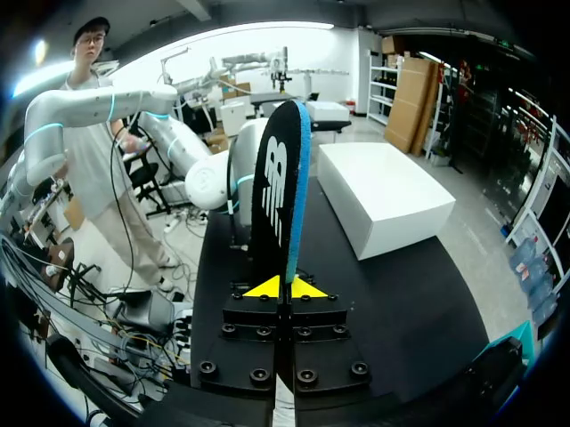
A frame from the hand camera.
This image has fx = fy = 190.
The camera depth at the white shoebox at 382,196 is 0.4 meters.
The spot at pixel 149,325 is farther from the camera than the spot at pixel 370,174 by 0.2 meters.
Measured from the camera, the spot at pixel 435,150 is 2.3 meters away.
Between the spot at pixel 237,50 and the spot at pixel 425,98, the one closer to the camera is the spot at pixel 425,98.
Measured from the camera, the farther of the spot at pixel 362,296 and the spot at pixel 413,110 is the spot at pixel 413,110.
Taking depth into account, the spot at pixel 425,98 and the white shoebox at 382,196 are 3.1 meters apart.
